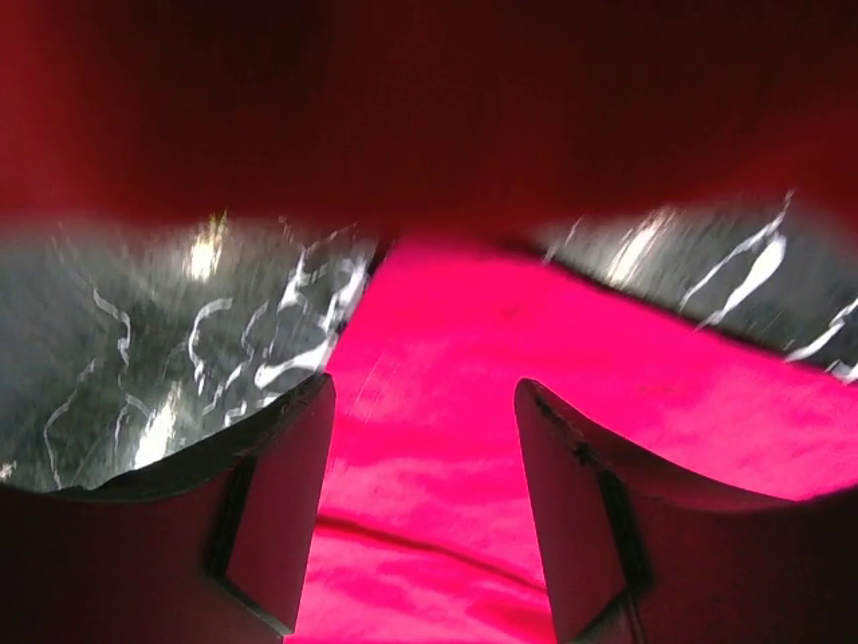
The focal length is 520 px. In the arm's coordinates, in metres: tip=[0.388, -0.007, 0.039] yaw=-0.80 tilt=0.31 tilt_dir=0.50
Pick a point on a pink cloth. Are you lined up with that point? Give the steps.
Pink cloth: pixel (424, 556)
Spot straight below the gripper: (418, 341)
Error right in the image: about 0.002 m
Error up in the image: about -0.115 m
Image right, in the arm's axes = (cos(yaw), sin(yaw)) = (cos(-0.80), sin(-0.80)) = (0.697, -0.717)
Image up, in the arm's axes = (-sin(yaw), cos(yaw)) = (0.717, 0.697)
Move = error right * image right + error up * image up = 0.002 * (0.697, -0.717) + (-0.115) * (0.717, 0.697) = (-0.081, -0.082) m
Target = tip + move = (0.388, -0.007) + (-0.081, -0.082) = (0.307, -0.089) m
Distance to move = sqrt((-0.081)^2 + (-0.082)^2) = 0.115 m
Lined up (within 0.02 m)? 0.115 >= 0.02, so no
